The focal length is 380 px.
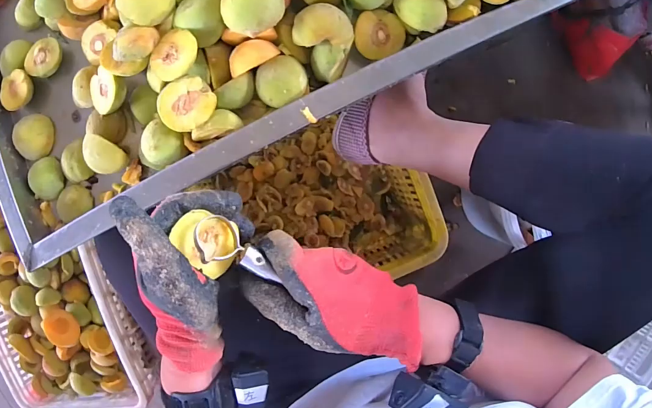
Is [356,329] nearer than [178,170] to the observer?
Yes

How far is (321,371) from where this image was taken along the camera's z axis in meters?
0.46

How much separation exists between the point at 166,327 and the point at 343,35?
30.0 cm

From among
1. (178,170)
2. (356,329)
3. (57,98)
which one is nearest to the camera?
(356,329)

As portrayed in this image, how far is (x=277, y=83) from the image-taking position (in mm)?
343

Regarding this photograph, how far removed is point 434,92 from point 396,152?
0.47 meters

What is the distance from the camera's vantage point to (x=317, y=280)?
0.877 feet

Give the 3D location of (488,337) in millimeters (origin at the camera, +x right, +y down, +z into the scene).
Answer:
(143, 114, 288)

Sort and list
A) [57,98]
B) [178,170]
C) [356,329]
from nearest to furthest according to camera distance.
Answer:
1. [356,329]
2. [178,170]
3. [57,98]

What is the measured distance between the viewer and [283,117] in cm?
34.6

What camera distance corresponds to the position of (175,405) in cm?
26.2

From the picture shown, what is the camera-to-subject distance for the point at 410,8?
34.5cm

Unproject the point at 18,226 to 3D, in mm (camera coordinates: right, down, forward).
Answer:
(-353, 32, 330)

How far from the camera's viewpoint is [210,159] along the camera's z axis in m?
0.34

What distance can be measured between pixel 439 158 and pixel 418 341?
0.699 ft

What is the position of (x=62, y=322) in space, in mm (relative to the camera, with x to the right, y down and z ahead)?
(-444, 217, 512)

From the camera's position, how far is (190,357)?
25.7cm

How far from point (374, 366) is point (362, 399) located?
0.145ft

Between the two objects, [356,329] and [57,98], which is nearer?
[356,329]

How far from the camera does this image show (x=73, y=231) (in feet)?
1.10

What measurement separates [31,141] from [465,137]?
1.681 feet

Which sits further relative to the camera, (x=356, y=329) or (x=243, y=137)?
(x=243, y=137)

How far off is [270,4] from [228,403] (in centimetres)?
35.4
